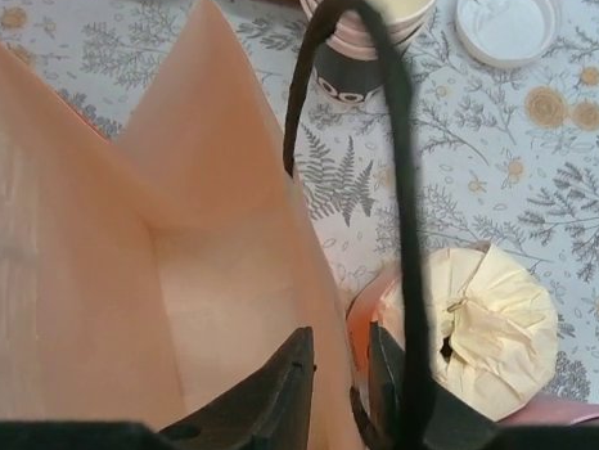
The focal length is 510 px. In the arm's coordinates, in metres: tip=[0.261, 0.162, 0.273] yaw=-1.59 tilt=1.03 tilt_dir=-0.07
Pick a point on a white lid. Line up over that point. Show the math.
White lid: pixel (508, 10)
Where the gripper would land: (315, 349)
Gap right in the image: about 0.167 m
Gap up in the image: about 0.300 m
Image right, in the arm's axes = (cos(yaw), sin(yaw)) = (cos(-1.59), sin(-1.59)) = (-0.019, -1.000)
Image up, in the arm's axes = (-sin(yaw), cos(yaw)) = (1.000, -0.019)
Move = gap right * image right + gap up * image up = 0.167 * (-0.019, -1.000) + 0.300 * (1.000, -0.019) = (0.297, -0.173) m
Target = tip + move = (0.261, 0.162) + (0.297, -0.173) = (0.558, -0.011) m
Distance to move = sqrt(0.297^2 + (-0.173)^2) = 0.344 m
Lined up before moving (within 0.02 m)? 0.344 >= 0.02, so no
